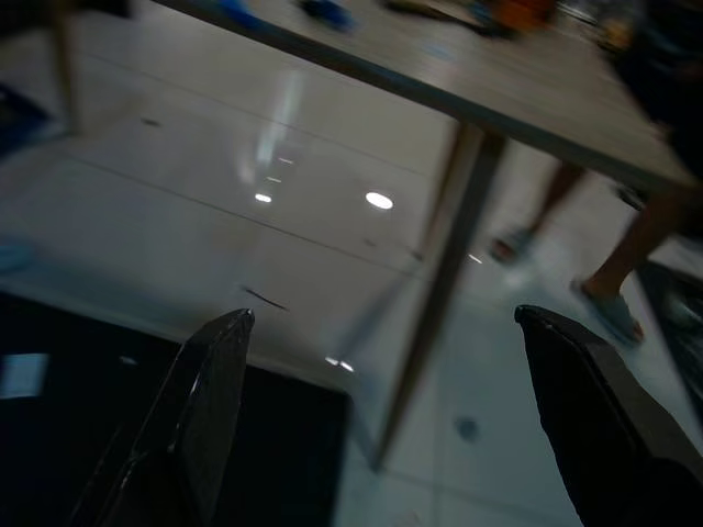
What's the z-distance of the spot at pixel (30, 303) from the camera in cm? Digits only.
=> 88.9
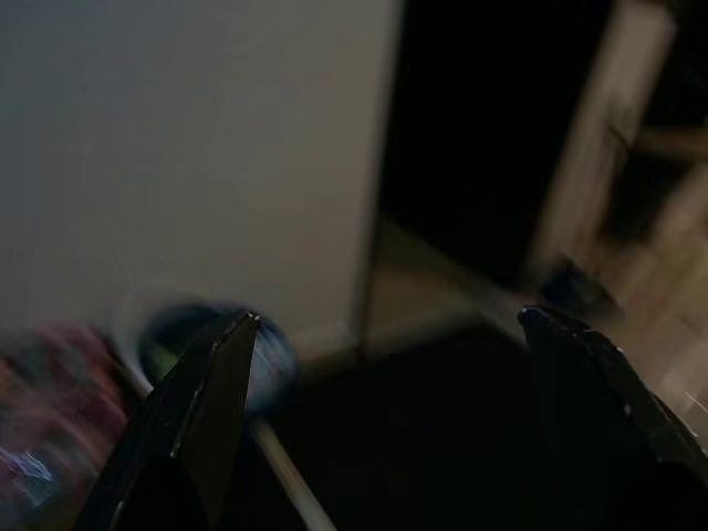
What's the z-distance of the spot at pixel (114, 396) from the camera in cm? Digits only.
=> 70.5
